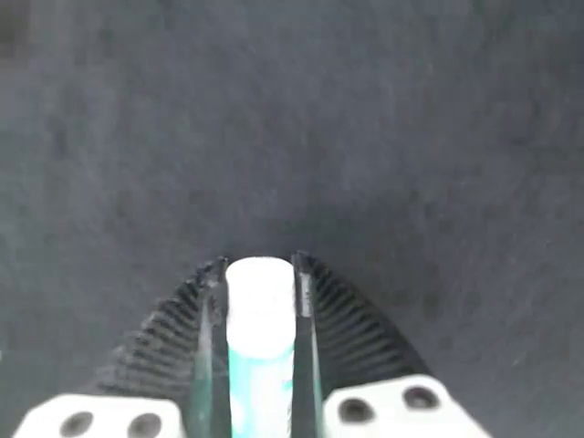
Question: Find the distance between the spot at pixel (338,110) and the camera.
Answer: around 4.6 in

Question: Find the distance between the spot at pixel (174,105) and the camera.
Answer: around 4.5 in

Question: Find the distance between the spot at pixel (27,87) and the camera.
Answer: around 4.4 in

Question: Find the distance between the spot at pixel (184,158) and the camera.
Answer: around 4.7 in

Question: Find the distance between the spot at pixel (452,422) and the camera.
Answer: around 3.0 in

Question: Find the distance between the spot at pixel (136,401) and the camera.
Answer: around 3.1 in

